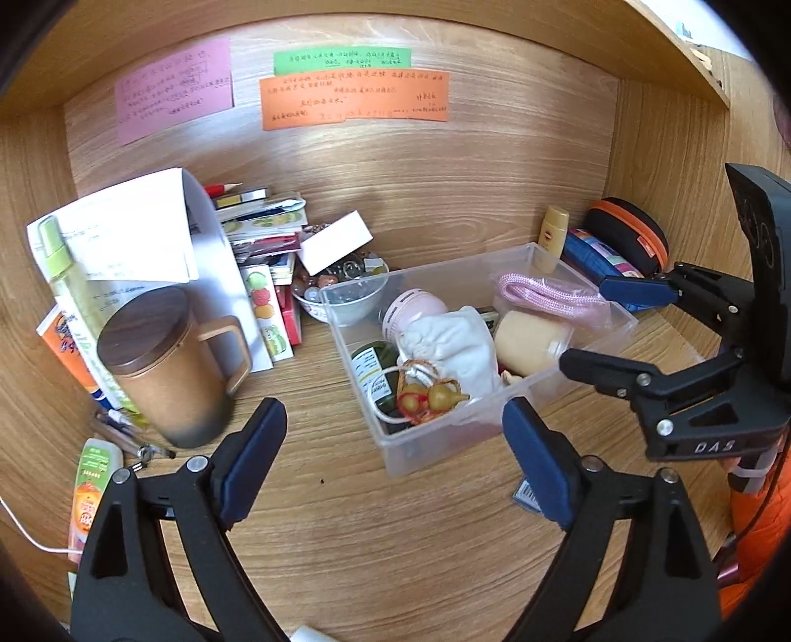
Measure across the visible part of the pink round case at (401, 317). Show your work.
Physical size ~ 5.7 cm
Endpoints: (382, 330), (434, 295)
Size in the image = sqrt((434 - 382)**2 + (330 - 295)**2) = 63 px
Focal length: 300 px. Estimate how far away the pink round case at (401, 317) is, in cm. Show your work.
Distance = focal length * physical size / size in the image = 300 * 5.7 / 63 = 27.1 cm
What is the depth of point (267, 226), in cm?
22.7
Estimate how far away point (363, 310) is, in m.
0.299
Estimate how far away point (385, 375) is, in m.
0.215
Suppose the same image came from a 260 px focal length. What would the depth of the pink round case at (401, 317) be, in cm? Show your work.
Distance = focal length * physical size / size in the image = 260 * 5.7 / 63 = 23.5 cm
